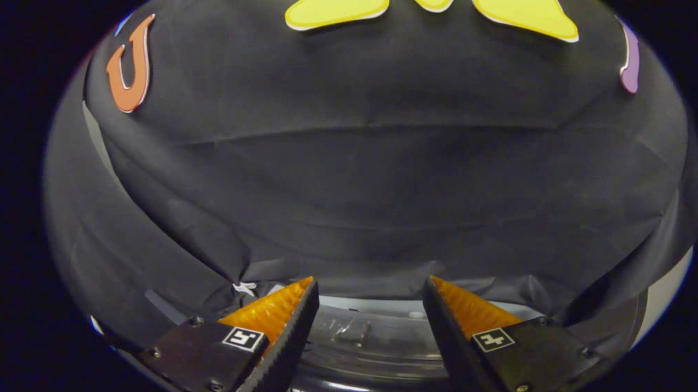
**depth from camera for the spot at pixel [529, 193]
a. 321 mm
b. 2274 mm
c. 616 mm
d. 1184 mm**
a. 321 mm

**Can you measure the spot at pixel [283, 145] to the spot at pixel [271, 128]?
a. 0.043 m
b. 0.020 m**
a. 0.043 m

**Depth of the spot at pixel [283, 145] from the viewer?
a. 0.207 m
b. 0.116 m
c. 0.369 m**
c. 0.369 m

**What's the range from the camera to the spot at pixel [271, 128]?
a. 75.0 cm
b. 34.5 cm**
b. 34.5 cm

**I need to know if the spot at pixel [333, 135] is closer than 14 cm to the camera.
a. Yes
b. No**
b. No

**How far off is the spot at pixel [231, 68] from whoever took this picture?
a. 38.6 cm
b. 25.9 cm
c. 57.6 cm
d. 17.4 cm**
b. 25.9 cm

